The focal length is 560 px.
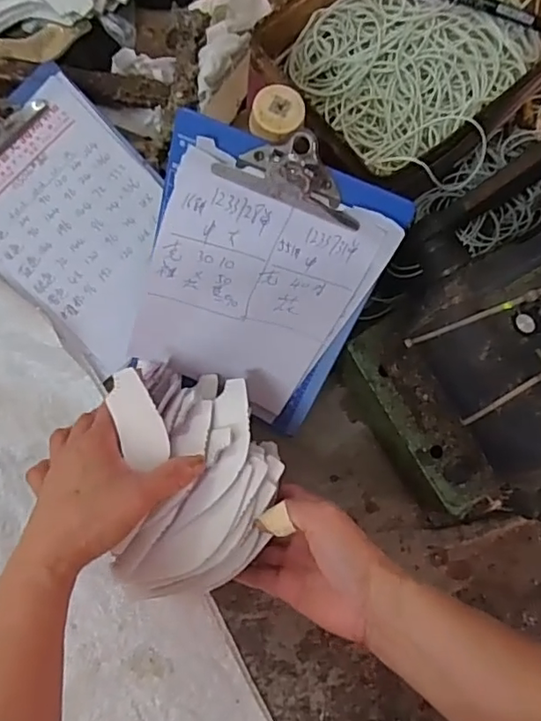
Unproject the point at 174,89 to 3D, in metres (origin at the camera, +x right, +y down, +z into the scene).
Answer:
(-0.079, -0.223, 0.464)

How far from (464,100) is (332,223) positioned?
159 millimetres

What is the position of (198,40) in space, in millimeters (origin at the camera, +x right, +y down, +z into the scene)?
(-60, -270, 475)

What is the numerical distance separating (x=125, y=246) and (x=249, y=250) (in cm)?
15.6

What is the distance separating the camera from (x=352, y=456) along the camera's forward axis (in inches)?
18.63

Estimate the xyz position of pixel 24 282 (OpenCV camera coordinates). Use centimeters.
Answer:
(-20.0, -6.3, 45.9)

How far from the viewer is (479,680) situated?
28.7 cm

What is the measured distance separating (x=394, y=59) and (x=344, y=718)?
494 millimetres

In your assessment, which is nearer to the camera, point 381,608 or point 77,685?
point 381,608

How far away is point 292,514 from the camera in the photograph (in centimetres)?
36.6

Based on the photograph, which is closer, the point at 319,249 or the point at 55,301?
the point at 319,249

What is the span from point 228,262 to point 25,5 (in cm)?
33.3

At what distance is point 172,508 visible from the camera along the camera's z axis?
0.37 meters

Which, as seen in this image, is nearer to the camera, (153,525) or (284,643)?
(153,525)

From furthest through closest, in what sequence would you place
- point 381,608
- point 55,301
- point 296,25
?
1. point 55,301
2. point 296,25
3. point 381,608

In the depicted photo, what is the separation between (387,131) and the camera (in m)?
0.40

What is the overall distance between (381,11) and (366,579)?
386mm

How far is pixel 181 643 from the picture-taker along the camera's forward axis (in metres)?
0.44

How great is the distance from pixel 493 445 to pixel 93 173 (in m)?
0.36

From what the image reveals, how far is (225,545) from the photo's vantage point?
0.38 metres

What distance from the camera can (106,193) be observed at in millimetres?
460

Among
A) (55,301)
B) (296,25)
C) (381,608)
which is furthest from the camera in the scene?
(55,301)

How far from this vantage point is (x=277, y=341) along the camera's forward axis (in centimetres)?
40.8
